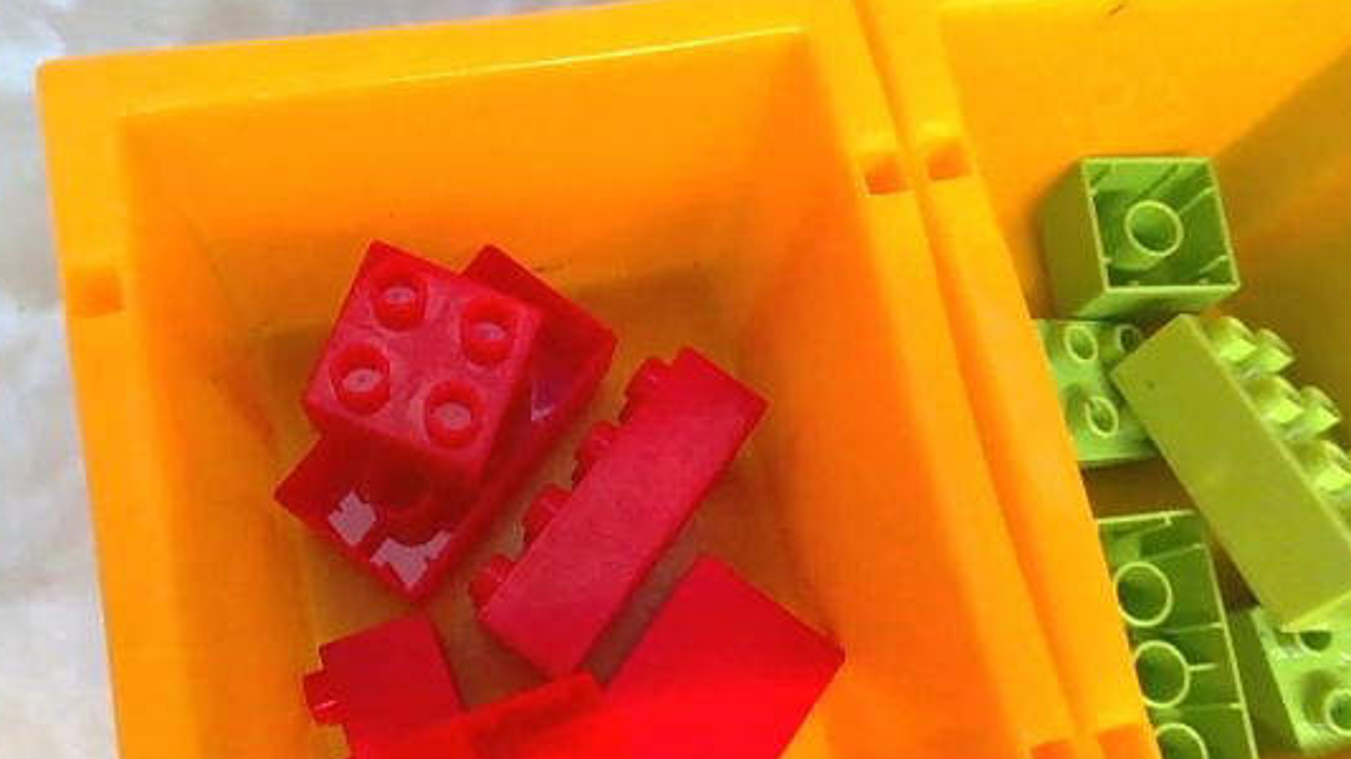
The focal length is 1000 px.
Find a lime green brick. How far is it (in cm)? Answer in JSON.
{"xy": [1134, 228], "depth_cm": 21.9}
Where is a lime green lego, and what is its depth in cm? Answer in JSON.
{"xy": [1291, 502], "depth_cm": 18.1}
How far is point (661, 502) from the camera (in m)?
0.179
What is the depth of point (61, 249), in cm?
13.0
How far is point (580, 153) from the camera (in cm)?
16.6
